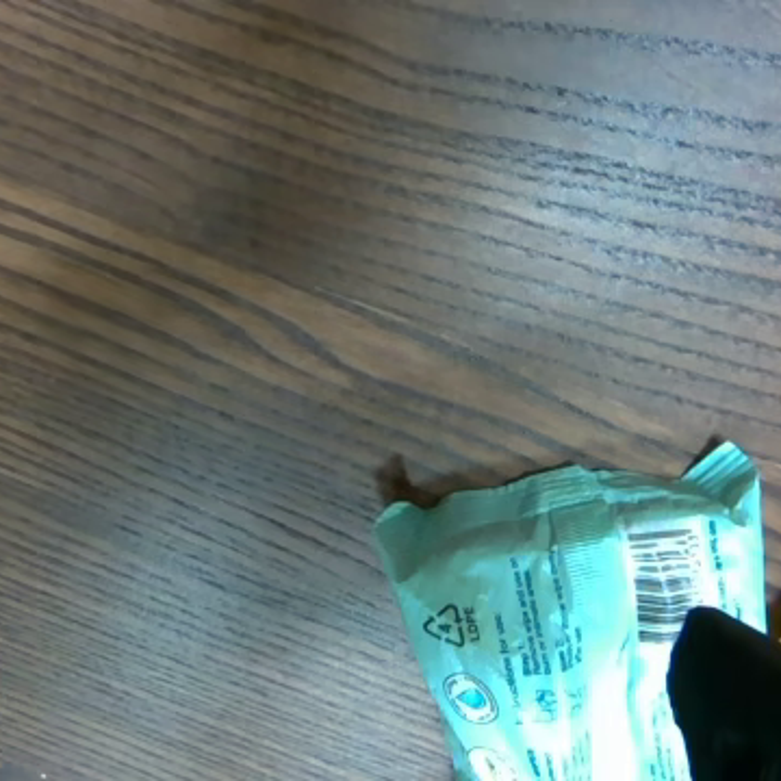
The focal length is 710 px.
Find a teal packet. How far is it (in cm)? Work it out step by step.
Position in the image: (554, 571)
Edges: (414, 654), (762, 603)
Size in the image = sqrt((762 - 414)**2 + (654 - 603)**2) = 352 px
Actual size ~ 7.3 cm
Depth = focal length * actual size / size in the image = 710 * 7.3 / 352 = 14.7 cm
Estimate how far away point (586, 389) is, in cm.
15.5
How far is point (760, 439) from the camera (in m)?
0.153
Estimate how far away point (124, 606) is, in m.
0.186
